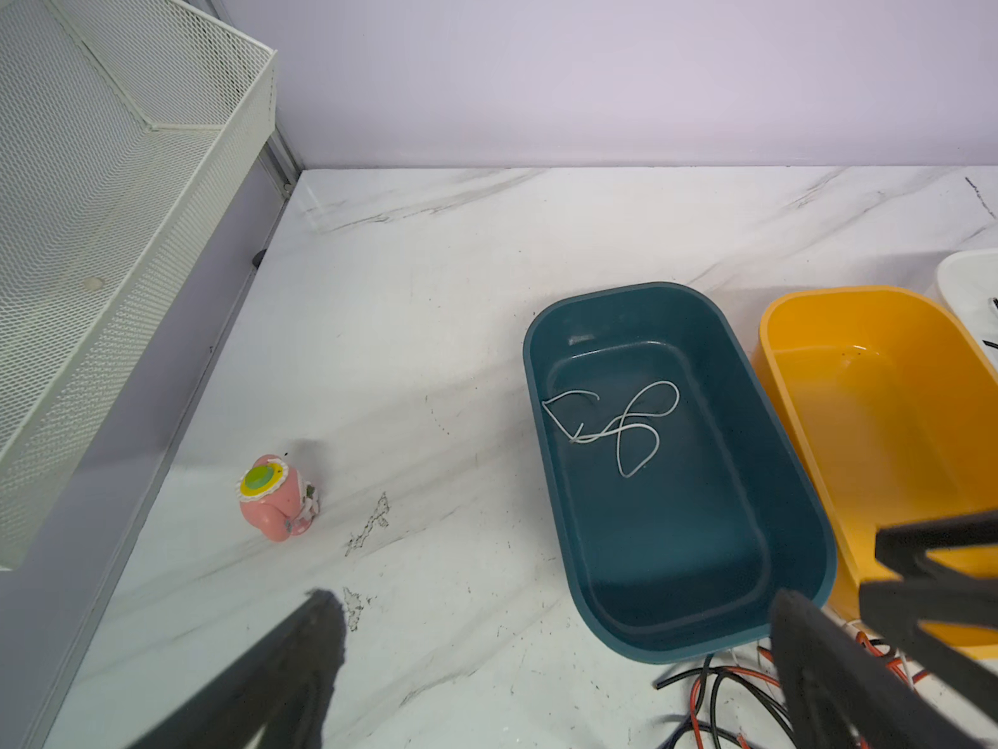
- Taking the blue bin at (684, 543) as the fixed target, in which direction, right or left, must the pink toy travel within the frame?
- right
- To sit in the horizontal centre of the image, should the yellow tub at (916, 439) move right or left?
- left
